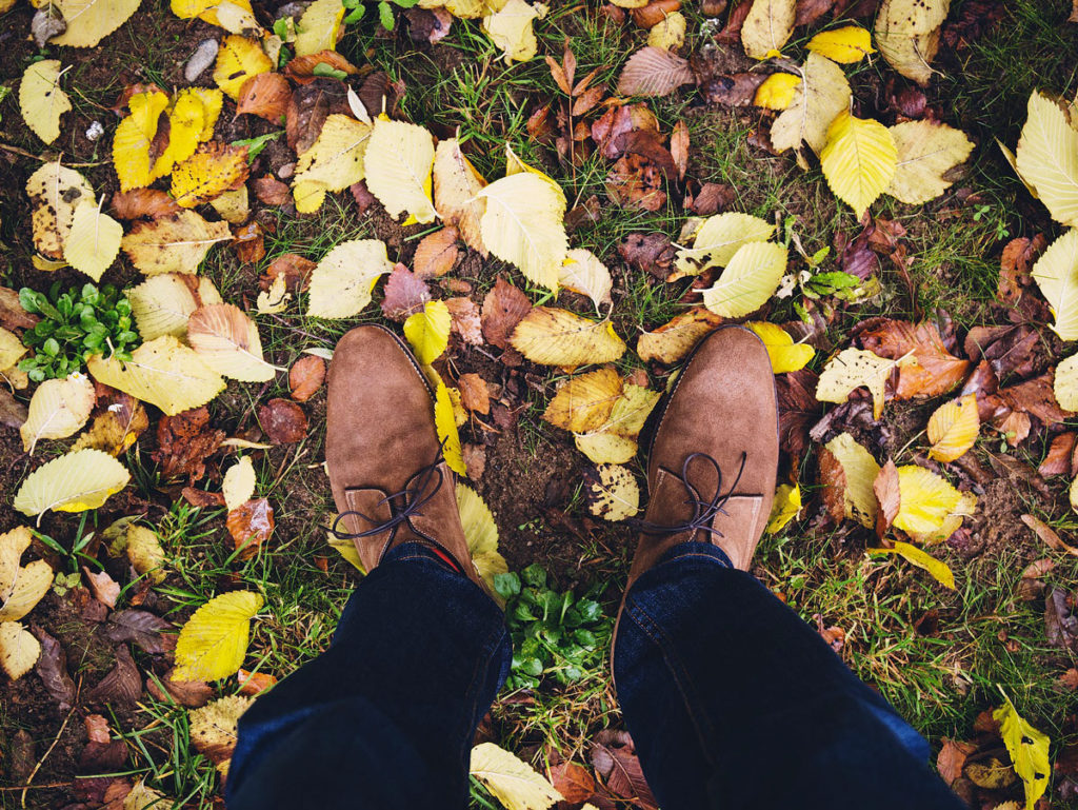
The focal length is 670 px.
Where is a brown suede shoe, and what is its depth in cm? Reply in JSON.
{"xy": [388, 453], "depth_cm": 51.5}
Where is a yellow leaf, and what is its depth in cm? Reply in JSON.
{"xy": [161, 375], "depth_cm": 50.5}
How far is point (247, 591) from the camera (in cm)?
52.0
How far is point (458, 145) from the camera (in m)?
0.492
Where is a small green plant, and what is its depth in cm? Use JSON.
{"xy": [551, 630], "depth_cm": 48.6}
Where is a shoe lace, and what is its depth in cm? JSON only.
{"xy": [698, 505], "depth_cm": 49.3}
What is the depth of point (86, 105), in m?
0.522
